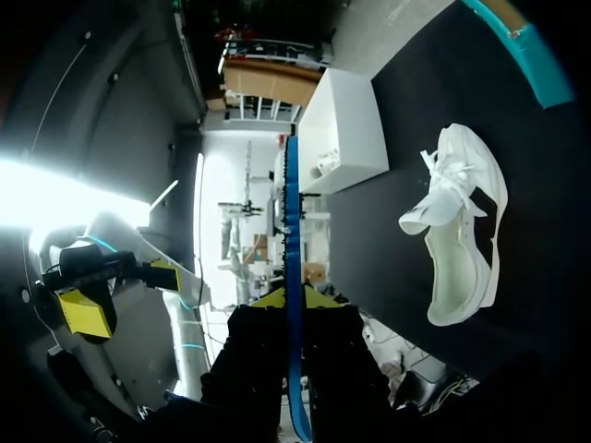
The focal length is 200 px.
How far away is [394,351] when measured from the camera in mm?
1198

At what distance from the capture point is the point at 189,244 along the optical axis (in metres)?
4.374

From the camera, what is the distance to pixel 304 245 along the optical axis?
405.9 cm

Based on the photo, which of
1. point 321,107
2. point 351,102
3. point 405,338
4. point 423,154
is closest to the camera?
point 423,154

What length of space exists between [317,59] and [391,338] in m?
3.877

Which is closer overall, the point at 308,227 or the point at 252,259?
the point at 308,227

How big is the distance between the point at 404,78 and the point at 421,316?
1.764 feet

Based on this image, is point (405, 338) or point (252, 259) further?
point (252, 259)

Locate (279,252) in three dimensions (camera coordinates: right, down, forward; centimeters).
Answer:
(-32.4, 68.9, 374.8)

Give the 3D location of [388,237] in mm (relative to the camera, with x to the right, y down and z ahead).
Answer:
(231, 52, 449)

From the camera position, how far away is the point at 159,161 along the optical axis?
138.24 inches

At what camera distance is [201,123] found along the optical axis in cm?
444.7

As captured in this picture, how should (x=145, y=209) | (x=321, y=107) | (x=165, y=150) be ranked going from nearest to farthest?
(x=321, y=107) < (x=145, y=209) < (x=165, y=150)

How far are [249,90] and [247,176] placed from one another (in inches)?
69.36

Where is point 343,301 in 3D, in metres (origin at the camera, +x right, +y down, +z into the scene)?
(0.478, 0.857, 1.818)

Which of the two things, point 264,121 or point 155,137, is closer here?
point 155,137

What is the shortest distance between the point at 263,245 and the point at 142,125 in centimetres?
369.2

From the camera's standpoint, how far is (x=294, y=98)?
10.197 ft

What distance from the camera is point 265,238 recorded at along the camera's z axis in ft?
14.480

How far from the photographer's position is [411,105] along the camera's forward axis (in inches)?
12.99

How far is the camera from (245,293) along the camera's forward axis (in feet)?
5.820

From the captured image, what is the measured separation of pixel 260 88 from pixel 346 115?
330.5 cm

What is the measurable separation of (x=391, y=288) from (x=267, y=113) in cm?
542.5
